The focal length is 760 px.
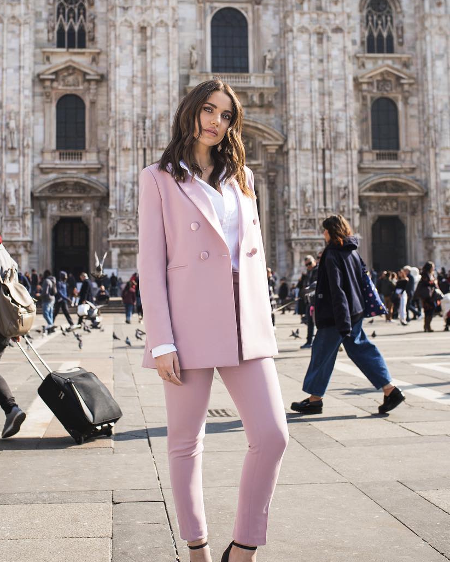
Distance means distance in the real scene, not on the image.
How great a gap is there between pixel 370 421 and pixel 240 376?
149 inches

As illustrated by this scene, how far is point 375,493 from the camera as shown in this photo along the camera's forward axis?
4.03 metres

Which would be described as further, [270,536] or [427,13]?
[427,13]

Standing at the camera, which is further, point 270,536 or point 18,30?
point 18,30

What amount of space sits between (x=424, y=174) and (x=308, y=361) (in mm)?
21712

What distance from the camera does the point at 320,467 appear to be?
15.2 feet

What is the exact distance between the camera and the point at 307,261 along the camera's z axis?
14.0 metres

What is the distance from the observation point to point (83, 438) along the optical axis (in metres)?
5.47

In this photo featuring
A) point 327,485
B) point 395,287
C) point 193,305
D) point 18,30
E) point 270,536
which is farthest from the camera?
point 18,30

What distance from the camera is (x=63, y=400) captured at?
533 centimetres

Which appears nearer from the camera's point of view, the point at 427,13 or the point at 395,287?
the point at 395,287

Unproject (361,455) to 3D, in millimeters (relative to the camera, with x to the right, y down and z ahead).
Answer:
(874, 1118, 4950)

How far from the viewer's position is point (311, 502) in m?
3.87

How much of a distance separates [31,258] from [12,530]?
26639 mm

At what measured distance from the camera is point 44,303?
1898 cm

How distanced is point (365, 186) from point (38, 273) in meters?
13.4

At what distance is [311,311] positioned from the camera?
12093 mm

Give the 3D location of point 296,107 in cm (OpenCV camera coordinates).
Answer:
(280, -683, 2998)

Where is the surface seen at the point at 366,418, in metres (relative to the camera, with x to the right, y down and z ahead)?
(1.17, 1.14, 6.40)

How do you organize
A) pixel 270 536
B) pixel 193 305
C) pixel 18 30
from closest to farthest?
pixel 193 305
pixel 270 536
pixel 18 30

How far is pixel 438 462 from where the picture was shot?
4.70 m

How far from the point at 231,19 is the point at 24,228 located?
11.8 m

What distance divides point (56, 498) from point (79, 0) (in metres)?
29.4
